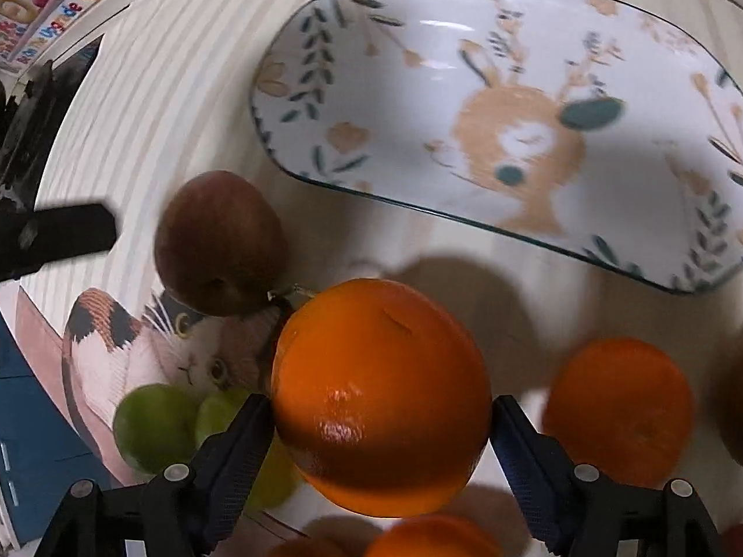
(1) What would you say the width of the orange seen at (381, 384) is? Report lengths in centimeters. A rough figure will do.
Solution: approximately 6 centimetres
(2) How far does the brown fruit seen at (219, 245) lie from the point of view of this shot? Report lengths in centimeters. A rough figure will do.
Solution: approximately 13 centimetres
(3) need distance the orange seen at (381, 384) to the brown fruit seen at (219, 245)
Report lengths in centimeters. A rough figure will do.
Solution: approximately 9 centimetres
